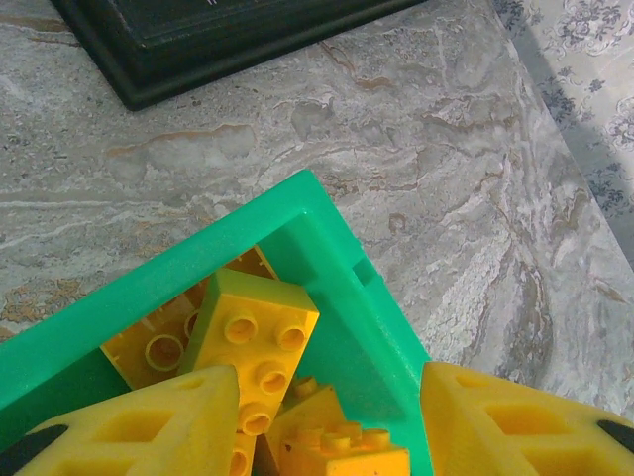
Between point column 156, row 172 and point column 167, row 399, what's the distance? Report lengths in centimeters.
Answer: Around 12.1 centimetres
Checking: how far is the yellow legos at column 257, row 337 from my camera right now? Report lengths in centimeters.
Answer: Around 11.5 centimetres
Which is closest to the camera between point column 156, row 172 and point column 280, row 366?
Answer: Point column 280, row 366
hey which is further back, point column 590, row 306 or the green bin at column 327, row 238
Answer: Point column 590, row 306
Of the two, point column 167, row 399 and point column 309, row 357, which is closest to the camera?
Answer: Point column 167, row 399
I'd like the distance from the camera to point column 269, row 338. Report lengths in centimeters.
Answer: Around 11.7 centimetres
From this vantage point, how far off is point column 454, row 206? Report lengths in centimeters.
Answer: Around 26.2 centimetres
